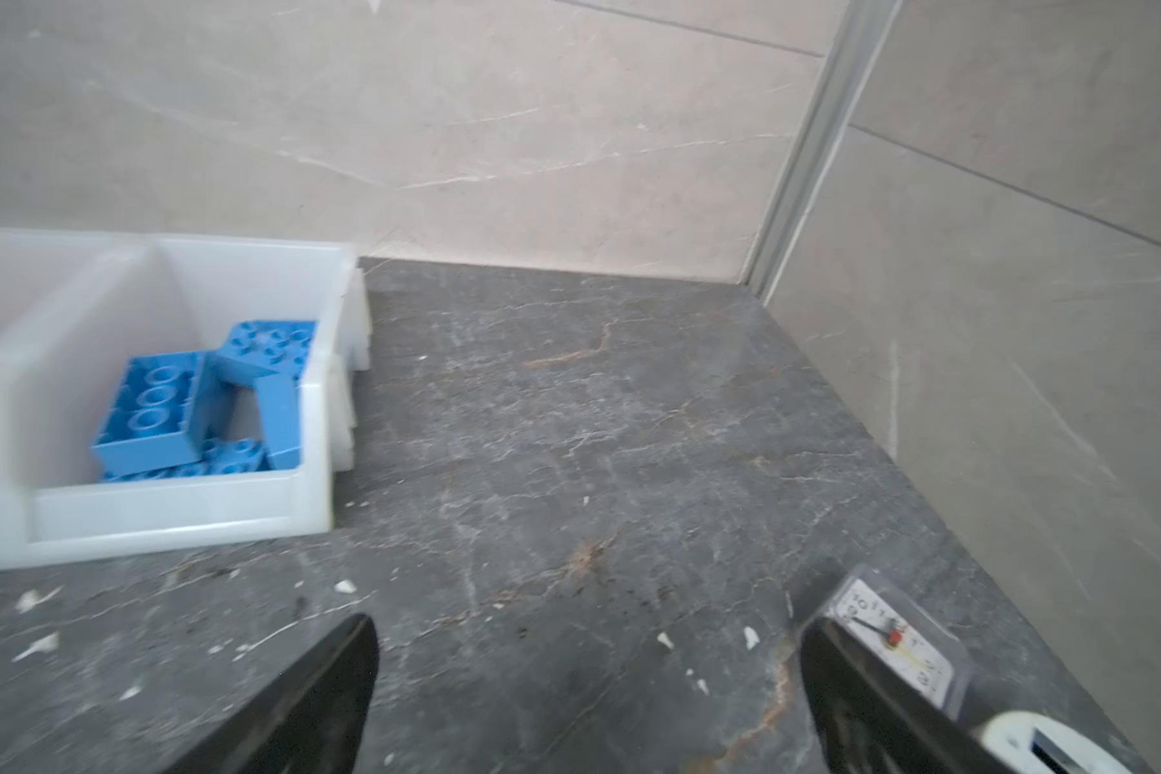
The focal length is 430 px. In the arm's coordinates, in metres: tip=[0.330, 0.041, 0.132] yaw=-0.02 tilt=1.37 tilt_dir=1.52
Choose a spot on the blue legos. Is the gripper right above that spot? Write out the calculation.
Blue legos: at (162, 402)
Where the gripper would land: below the image
Gap right in the image ≈ -0.200 m
Gap up in the image ≈ 0.121 m
Image right, in the arm's axes = (cos(yaw), sin(yaw)) = (cos(-0.02), sin(-0.02)) = (1.000, -0.020)
Image up, in the arm's axes = (-sin(yaw), cos(yaw)) = (0.020, 1.000)
Move = gap right * image right + gap up * image up = -0.200 * (1.000, -0.020) + 0.121 * (0.020, 1.000) = (-0.198, 0.125) m
New position = tip + move = (0.330, 0.041) + (-0.198, 0.125) = (0.132, 0.166) m
Distance to move = sqrt((-0.198)^2 + 0.125^2) = 0.234 m
Lined up (within 0.02 m)? 0.234 >= 0.02, so no
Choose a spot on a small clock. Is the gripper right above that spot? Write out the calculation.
Small clock: at (898, 643)
Where the gripper would land: below the image
Gap right in the image ≈ 0.170 m
Gap up in the image ≈ 0.050 m
Image right, in the arm's axes = (cos(yaw), sin(yaw)) = (cos(-0.02), sin(-0.02)) = (1.000, -0.020)
Image up, in the arm's axes = (-sin(yaw), cos(yaw)) = (0.020, 1.000)
Move = gap right * image right + gap up * image up = 0.170 * (1.000, -0.020) + 0.050 * (0.020, 1.000) = (0.171, 0.047) m
New position = tip + move = (0.330, 0.041) + (0.171, 0.047) = (0.501, 0.088) m
Distance to move = sqrt(0.171^2 + 0.047^2) = 0.177 m
Lined up (within 0.02 m)? 0.177 >= 0.02, so no
